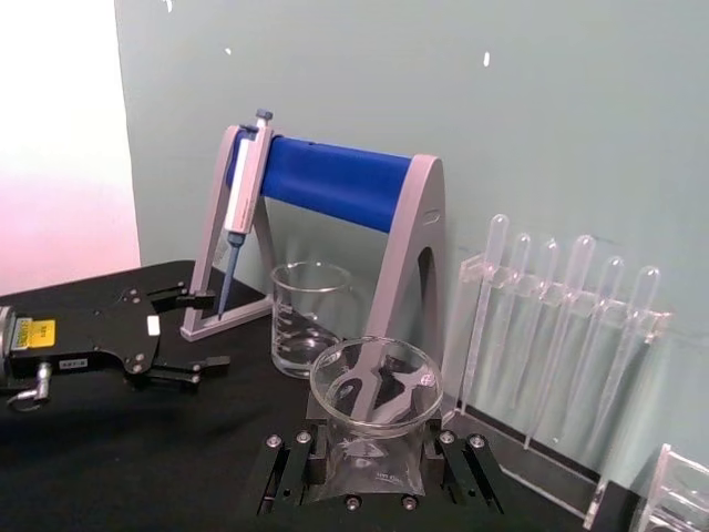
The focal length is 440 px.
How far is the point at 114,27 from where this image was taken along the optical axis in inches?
34.28

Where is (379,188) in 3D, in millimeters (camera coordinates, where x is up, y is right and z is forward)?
(70, 25, 396)

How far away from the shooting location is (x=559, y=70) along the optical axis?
0.362 meters

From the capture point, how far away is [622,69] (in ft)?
1.091

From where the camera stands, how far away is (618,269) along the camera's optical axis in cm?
31.9

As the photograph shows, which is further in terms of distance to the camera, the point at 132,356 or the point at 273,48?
the point at 273,48

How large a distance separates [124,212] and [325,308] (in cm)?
73.2

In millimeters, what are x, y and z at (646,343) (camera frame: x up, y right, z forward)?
(-64, 246, 361)

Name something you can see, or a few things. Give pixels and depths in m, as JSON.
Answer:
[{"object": "pipette", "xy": [238, 211], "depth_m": 0.486}]

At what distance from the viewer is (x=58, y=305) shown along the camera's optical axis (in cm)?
61.9

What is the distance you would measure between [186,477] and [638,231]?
425 millimetres

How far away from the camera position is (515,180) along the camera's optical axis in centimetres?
40.6

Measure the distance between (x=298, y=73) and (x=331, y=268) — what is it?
10.24 inches

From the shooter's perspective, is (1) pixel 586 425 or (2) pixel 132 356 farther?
(1) pixel 586 425

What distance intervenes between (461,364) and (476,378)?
50 mm

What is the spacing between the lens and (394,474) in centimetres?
14.2

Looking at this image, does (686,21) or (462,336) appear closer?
(686,21)

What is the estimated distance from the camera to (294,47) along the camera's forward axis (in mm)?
564
